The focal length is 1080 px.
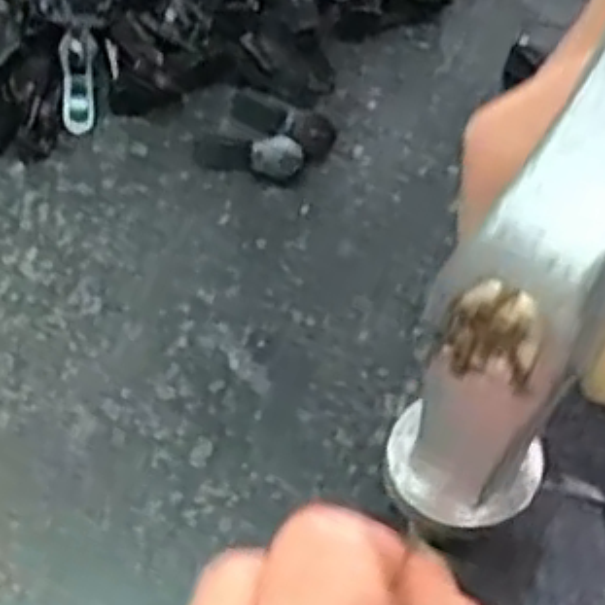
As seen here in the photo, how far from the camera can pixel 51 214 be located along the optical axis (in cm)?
27.2

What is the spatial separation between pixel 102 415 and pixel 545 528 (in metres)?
0.100

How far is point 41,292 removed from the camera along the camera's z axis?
0.260 metres

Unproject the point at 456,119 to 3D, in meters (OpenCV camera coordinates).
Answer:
(0.038, -0.046, 0.296)

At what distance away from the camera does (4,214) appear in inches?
10.69

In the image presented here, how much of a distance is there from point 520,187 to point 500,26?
17.0cm

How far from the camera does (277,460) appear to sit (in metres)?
0.241

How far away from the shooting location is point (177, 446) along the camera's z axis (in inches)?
9.49

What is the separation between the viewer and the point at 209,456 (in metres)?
0.240

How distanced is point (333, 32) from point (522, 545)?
150mm

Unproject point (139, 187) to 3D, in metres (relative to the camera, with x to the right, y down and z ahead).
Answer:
(-0.042, -0.029, 0.279)

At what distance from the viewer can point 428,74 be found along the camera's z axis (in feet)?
0.996

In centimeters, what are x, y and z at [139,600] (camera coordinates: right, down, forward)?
(-3.5, 6.3, 22.1)

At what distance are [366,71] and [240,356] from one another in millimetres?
92

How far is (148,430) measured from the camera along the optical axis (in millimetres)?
243

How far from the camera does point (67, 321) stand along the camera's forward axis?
0.257m
